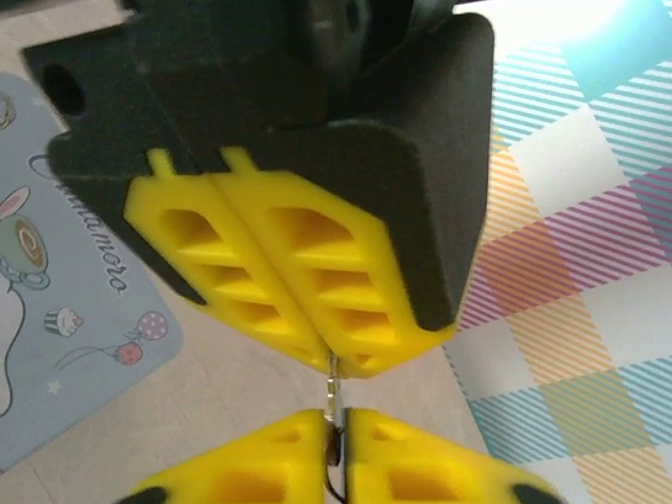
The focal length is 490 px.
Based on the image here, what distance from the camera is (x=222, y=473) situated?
0.228 feet

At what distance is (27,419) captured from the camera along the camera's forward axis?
0.648 feet

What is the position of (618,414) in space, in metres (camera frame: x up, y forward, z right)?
(-0.175, 0.519, 0.303)

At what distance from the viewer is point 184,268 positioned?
2.93 inches

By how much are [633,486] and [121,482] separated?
523 mm

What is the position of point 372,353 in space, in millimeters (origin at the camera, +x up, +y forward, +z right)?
(-17, 84, 6)

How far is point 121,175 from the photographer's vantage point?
5.9 cm

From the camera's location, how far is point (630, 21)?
455mm

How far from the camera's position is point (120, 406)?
0.979 ft

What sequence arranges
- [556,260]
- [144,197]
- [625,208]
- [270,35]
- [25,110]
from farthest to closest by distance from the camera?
[556,260] > [625,208] > [25,110] > [144,197] > [270,35]

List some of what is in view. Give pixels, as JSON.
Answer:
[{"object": "slim yellowish key", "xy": [333, 390]}]

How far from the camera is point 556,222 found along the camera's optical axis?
52.0 cm

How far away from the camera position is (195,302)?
0.275 ft

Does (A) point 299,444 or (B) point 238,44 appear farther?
(A) point 299,444

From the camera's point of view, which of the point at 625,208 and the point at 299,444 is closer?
the point at 299,444

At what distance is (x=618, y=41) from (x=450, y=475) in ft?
1.713

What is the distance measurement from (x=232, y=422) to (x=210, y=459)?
0.983 ft

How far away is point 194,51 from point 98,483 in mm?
303
